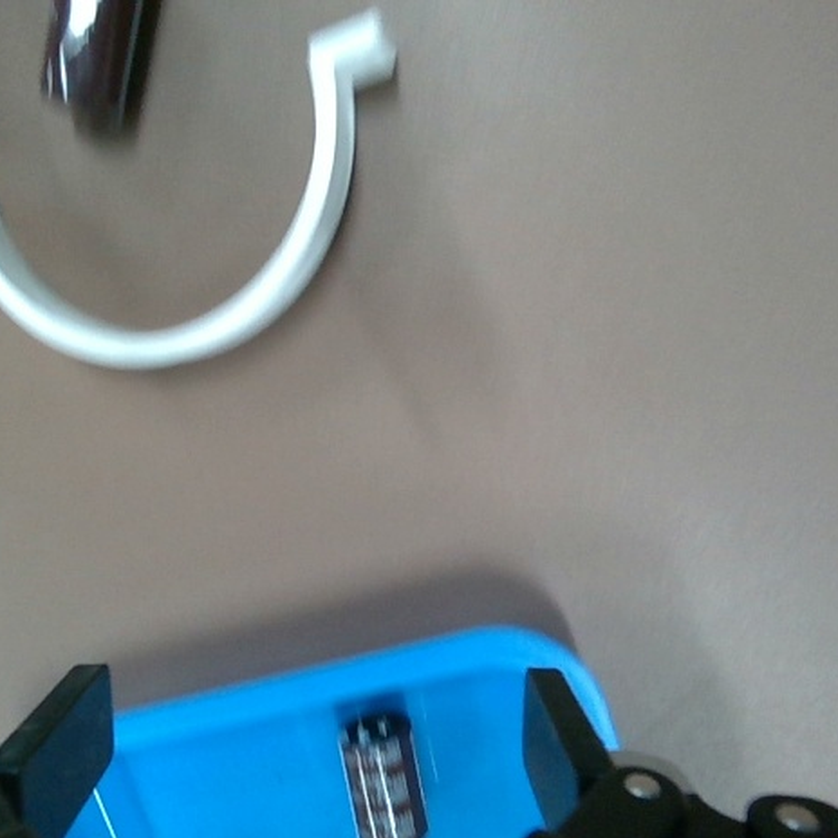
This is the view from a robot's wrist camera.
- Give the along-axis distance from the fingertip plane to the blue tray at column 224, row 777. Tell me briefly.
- 14.0 centimetres from the fingertips.
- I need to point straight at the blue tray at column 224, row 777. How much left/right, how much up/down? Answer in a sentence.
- The offset is 5.1 centimetres left and 10.1 centimetres down.
